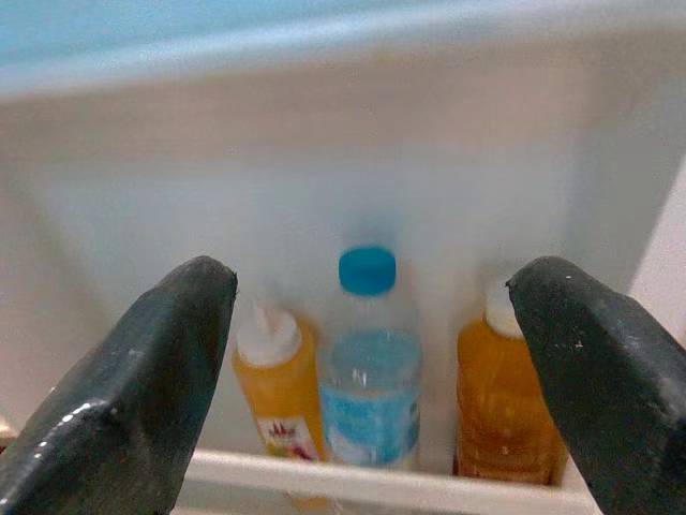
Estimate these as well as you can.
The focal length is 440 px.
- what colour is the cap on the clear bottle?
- the cap is blue.
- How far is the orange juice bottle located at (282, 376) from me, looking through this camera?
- 0.264 m
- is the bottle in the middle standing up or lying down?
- it's standing upright.
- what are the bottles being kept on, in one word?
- shelf
